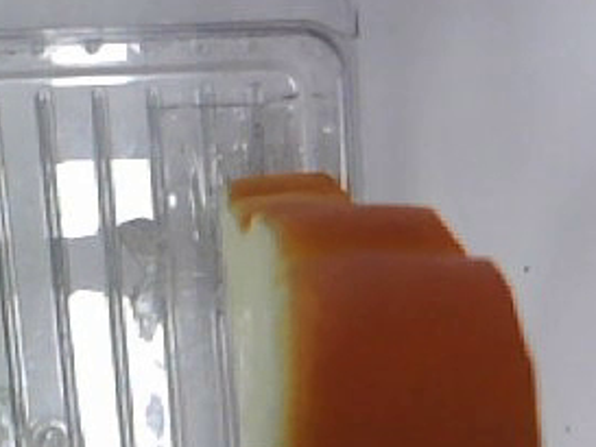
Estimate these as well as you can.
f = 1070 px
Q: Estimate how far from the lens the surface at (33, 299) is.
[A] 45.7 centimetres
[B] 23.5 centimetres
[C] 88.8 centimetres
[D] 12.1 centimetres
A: B
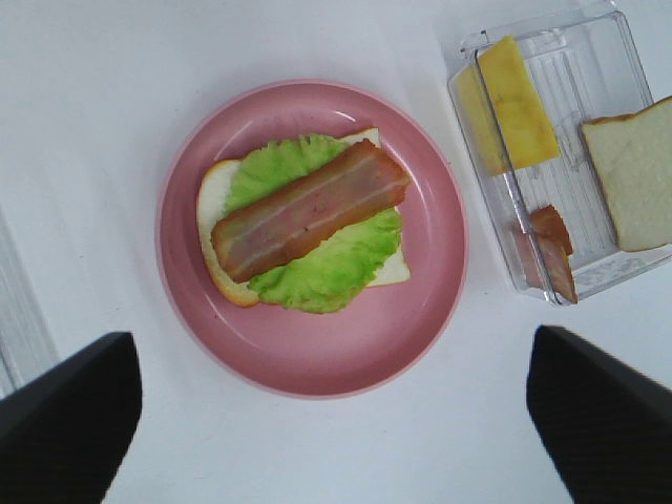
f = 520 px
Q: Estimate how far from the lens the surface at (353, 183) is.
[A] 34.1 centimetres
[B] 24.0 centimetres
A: A
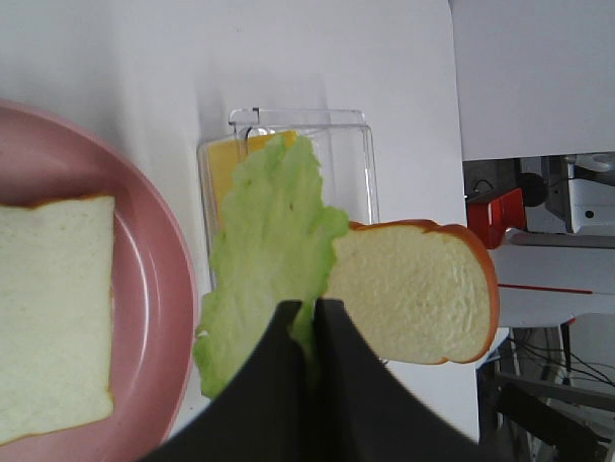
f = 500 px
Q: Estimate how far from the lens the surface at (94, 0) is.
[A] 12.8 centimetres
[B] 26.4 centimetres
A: B
